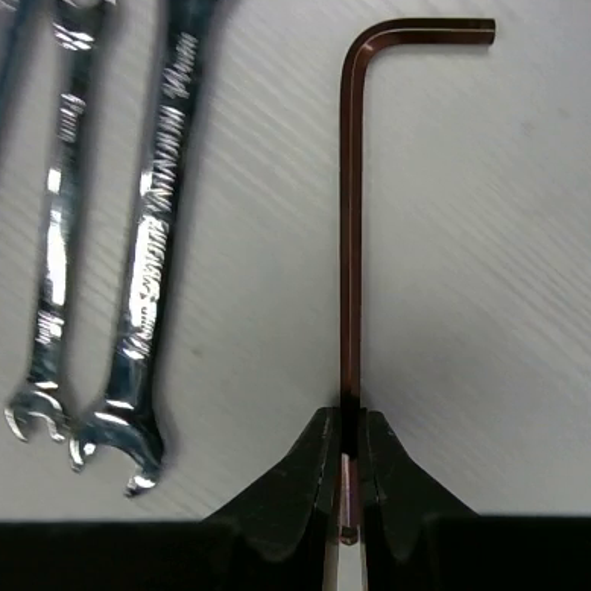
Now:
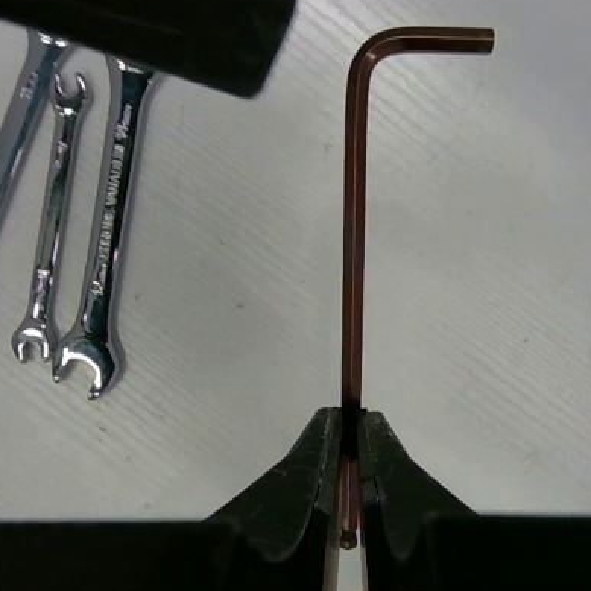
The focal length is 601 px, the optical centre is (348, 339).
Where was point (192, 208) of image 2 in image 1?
[291, 219]
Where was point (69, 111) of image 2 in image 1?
[81, 39]
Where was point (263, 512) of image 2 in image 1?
on the gripper
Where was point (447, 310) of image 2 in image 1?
out of view
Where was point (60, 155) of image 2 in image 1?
[69, 119]
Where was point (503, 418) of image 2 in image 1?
out of view
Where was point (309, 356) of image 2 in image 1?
[457, 449]
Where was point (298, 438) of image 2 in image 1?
on the gripper
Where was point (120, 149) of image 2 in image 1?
[175, 116]
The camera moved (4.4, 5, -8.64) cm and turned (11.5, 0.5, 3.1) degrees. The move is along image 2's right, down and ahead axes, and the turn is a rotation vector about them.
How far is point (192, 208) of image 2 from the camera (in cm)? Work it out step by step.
Match in image 1: (291, 219)
Lens distortion: small
Corrected for the turn = (291, 219) rotated by (-11.5, -0.5, -3.1) degrees = (284, 344)
Shift in y = 344 - 208 = 136 px
Pixels from centre = 344 - 339 = 5 px
Depth = (focal length · move down - pixels from centre · move ahead) / shift = (601 · 5 - 5 · (-8.64)) / 136 = (3005 - (-43.2)) / 136 = 3048.2 / 136 = 22.4 cm
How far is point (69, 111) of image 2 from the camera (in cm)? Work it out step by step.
Match in image 1: (81, 39)
Lens distortion: small
Corrected for the turn = (81, 39) rotated by (-11.5, -0.5, -3.1) degrees = (82, 190)
Shift in y = 190 - 111 = 79 px
Pixels from centre = 190 - 339 = -149 px
Depth = (focal length · move down - pixels from centre · move ahead) / shift = (601 · 5 - (-149) · (-8.64)) / 79 = (3005 - 1287.36) / 79 = 1717.64 / 79 = 21.7 cm
